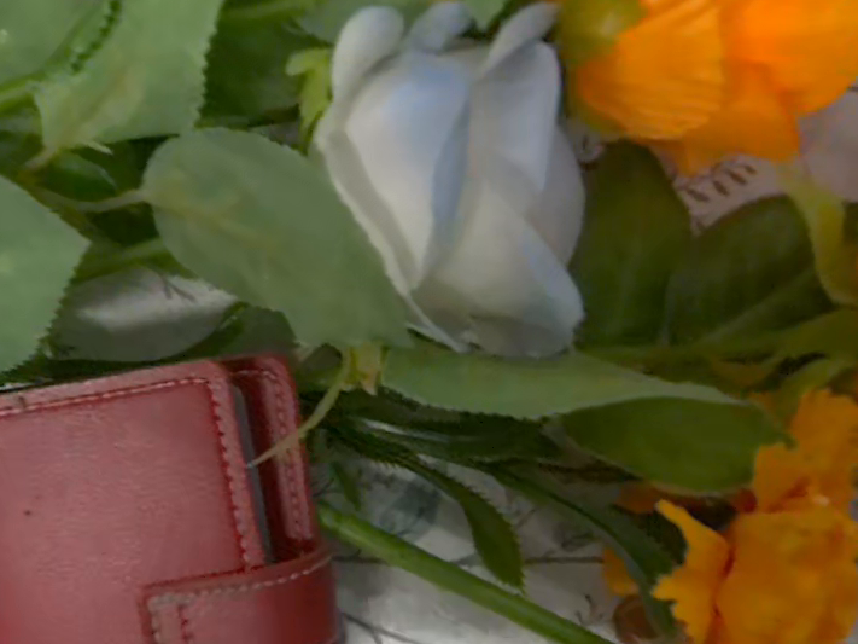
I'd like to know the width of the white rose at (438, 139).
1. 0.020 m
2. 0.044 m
2
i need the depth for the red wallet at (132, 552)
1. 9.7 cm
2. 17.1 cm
2
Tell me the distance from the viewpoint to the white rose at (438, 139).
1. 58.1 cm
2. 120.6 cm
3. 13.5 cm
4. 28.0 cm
3
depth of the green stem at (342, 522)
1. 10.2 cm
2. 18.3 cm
2
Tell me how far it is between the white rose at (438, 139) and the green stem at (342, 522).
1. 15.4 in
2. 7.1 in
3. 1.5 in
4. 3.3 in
4
